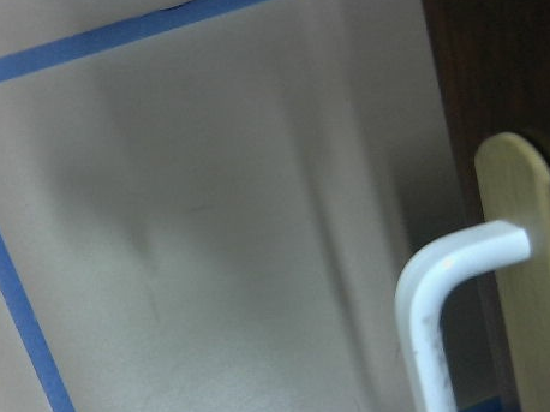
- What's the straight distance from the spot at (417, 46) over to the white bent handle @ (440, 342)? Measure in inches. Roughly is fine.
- ~7 in
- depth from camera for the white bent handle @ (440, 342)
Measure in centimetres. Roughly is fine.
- I'd estimate 14 cm.
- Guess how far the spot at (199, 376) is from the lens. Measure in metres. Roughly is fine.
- Its depth is about 0.28 m.
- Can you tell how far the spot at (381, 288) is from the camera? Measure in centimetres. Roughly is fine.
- Close to 29 cm.
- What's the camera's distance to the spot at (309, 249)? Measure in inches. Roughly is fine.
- Depth: 11 in.
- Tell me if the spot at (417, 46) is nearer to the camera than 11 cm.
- Nope.
